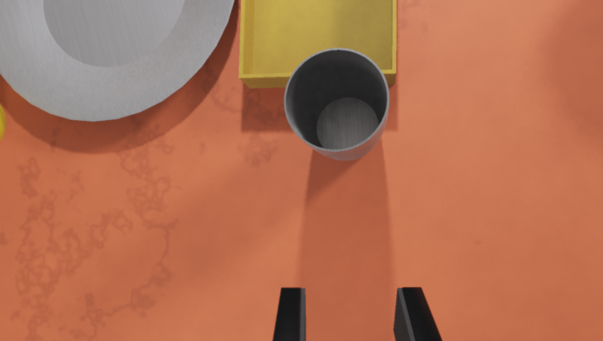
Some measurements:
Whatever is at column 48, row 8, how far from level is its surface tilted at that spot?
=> 0 deg.
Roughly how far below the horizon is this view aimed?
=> 79 deg.
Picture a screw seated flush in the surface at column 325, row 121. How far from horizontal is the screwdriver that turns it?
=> 90 deg.
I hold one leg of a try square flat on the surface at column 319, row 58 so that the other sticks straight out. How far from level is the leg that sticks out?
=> 0 deg.
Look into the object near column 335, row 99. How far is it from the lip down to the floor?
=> 0.095 m.
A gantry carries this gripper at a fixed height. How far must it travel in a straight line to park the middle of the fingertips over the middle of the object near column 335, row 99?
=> 0.095 m.
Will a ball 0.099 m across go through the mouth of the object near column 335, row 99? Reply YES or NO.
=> NO.
